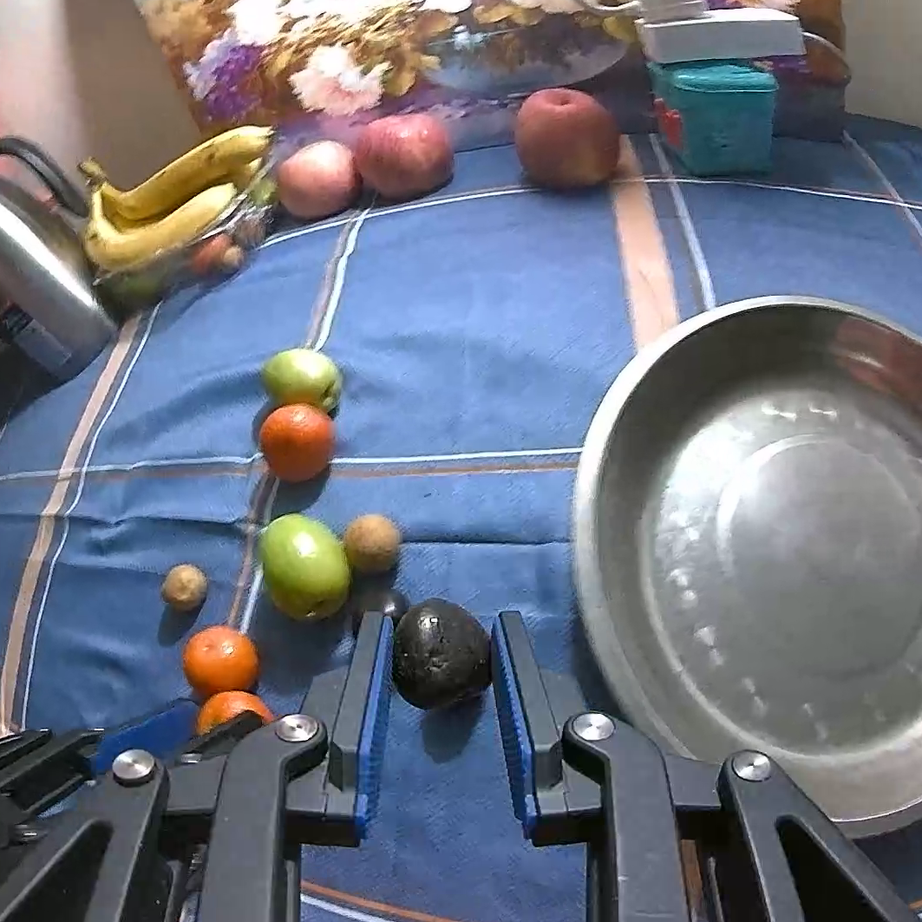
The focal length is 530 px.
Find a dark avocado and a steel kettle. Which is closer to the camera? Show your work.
Dark avocado: pixel (440, 652), depth ≈ 11.3 cm
Steel kettle: pixel (12, 260), depth ≈ 32.6 cm
Compare the depths: 11.3 < 32.6
Closer to the camera: dark avocado
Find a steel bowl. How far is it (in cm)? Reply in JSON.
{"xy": [621, 502], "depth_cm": 20.5}
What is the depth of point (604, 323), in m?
0.260
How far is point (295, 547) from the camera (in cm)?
22.1
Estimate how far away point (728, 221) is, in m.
0.271
